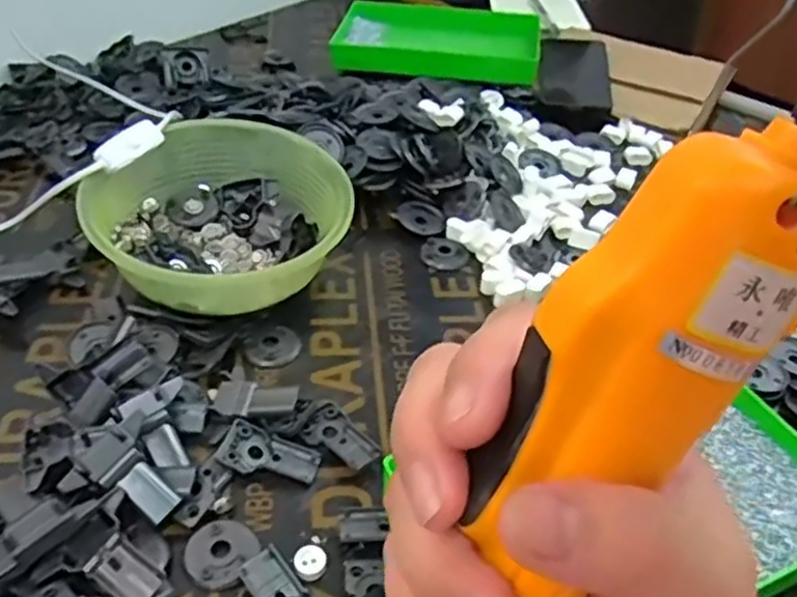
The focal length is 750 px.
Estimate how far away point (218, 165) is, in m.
0.543
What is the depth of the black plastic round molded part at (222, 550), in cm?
41.4
